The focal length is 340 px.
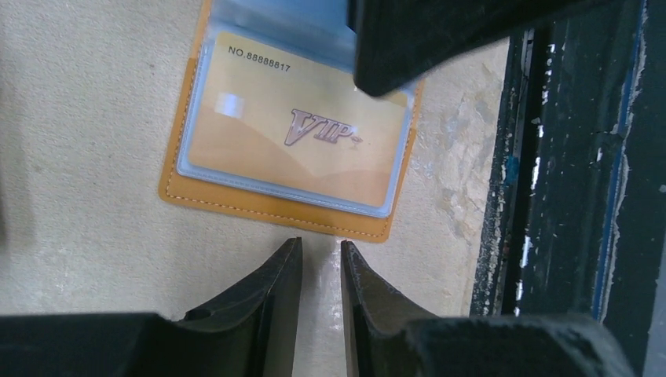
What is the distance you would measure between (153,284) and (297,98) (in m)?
0.098

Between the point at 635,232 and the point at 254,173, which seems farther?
the point at 635,232

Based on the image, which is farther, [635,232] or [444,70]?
[635,232]

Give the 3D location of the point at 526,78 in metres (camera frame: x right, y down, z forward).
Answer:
(0.105, -0.063, 0.187)

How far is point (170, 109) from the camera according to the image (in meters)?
0.136

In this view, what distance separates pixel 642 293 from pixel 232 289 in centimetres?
26.4

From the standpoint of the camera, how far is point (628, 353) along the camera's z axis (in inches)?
8.58

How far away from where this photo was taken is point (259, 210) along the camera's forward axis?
0.146 metres

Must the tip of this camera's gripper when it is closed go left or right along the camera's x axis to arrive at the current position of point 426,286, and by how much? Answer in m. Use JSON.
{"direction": "right", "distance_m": 0.055}

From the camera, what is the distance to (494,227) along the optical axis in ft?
0.624

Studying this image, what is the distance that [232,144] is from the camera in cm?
13.7

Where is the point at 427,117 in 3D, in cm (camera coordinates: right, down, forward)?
(4.5, -3.8, 17.1)

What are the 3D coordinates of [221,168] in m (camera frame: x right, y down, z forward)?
(-0.048, -0.009, 0.137)

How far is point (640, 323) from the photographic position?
219 mm

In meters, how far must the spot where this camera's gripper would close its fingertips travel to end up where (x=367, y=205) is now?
0.028

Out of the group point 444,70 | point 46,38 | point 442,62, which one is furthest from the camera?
point 444,70

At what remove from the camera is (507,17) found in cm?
8.2

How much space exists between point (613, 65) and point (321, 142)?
0.188 meters

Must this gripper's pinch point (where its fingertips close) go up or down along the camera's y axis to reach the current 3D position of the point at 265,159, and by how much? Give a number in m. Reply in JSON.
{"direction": "up", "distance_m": 0.037}

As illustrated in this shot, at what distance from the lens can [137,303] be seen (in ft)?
0.451

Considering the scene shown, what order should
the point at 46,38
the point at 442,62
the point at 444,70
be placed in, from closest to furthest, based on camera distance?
the point at 442,62 → the point at 46,38 → the point at 444,70

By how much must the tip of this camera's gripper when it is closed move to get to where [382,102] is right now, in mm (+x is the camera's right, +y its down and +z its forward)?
(28, -64, 4)

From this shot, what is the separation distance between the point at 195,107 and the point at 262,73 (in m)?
0.030

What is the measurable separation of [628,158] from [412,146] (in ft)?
0.478

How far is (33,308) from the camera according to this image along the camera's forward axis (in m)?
0.127

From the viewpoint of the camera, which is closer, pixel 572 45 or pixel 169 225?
pixel 169 225

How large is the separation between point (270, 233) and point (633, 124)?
22.6 centimetres
